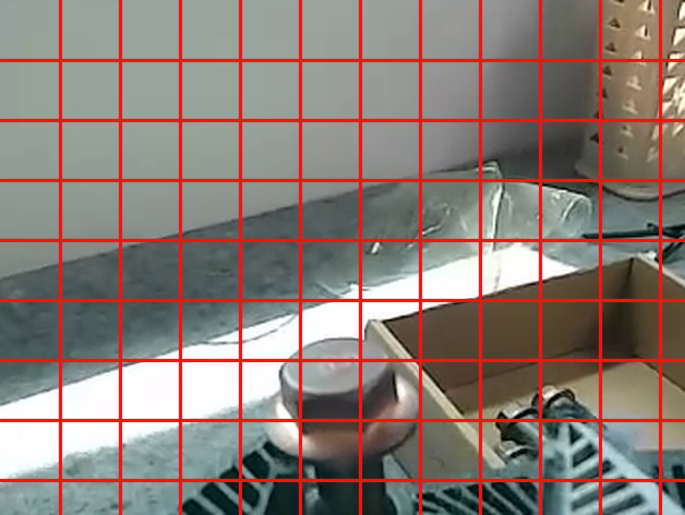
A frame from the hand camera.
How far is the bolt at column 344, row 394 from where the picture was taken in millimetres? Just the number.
106
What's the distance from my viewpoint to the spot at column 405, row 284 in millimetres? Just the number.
484
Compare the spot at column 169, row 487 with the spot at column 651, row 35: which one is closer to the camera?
spot at column 169, row 487
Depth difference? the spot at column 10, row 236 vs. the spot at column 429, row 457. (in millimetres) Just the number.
157
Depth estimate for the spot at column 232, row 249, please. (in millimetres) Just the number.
519
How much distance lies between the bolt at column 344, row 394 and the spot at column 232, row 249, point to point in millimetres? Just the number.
419
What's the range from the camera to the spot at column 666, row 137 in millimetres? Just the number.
580
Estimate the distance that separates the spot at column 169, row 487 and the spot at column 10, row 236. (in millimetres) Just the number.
210
